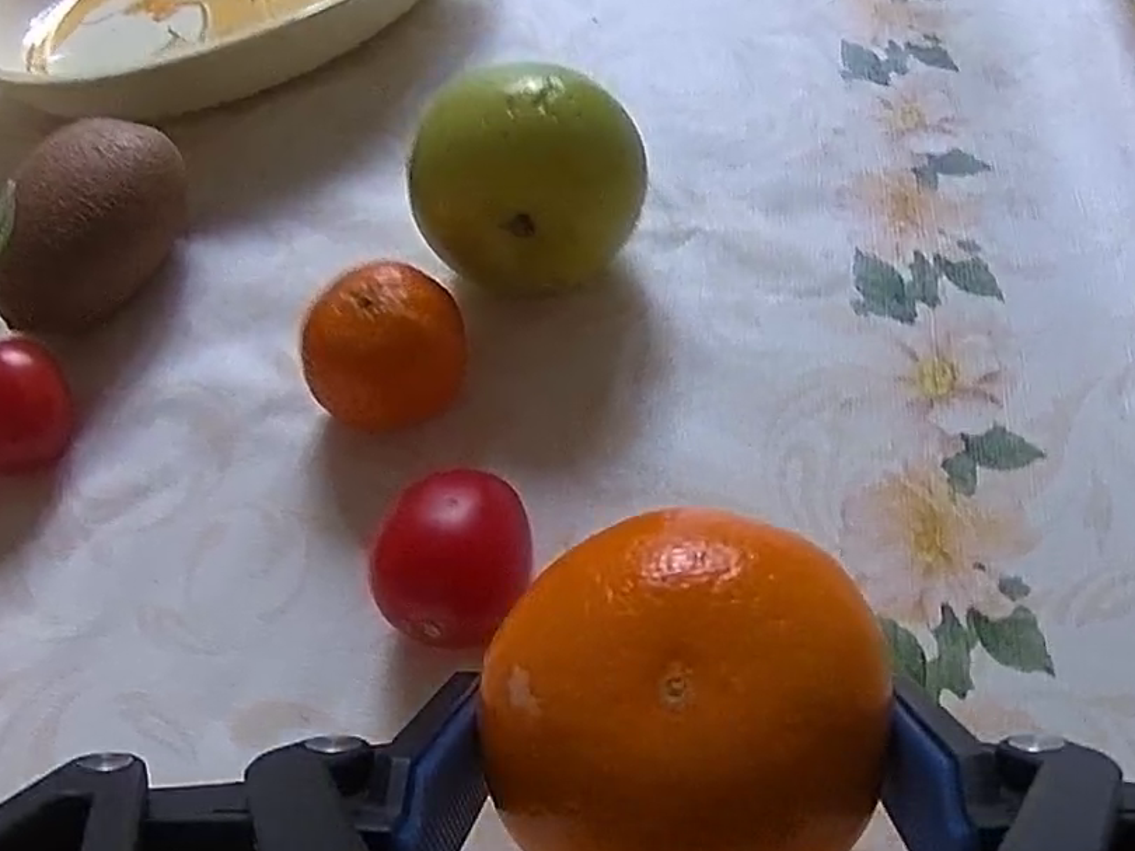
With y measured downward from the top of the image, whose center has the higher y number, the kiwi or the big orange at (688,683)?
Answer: the big orange
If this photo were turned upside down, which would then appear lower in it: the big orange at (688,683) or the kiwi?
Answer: the kiwi
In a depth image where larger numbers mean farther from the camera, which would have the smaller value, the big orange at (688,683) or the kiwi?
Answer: the big orange
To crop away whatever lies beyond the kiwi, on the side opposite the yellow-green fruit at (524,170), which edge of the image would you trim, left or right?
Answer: left
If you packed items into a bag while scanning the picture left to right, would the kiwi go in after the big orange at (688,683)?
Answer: no
